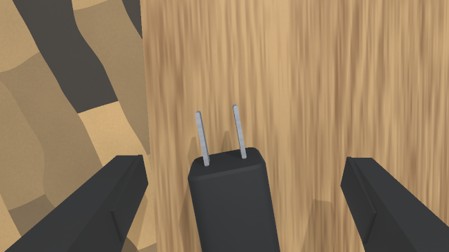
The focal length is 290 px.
**Which side would I find the point at <127, 17> on relative to my fingers, left or right?**
left

**How much more must the gripper move forward for its fingers to be level with the point at <127, 17>? No need to be exact.**
3 centimetres

**Where is the point at <127, 17> vertically relative to where my hand is pointing, in the wrist camera image? No need to be exact.**
up 5 centimetres

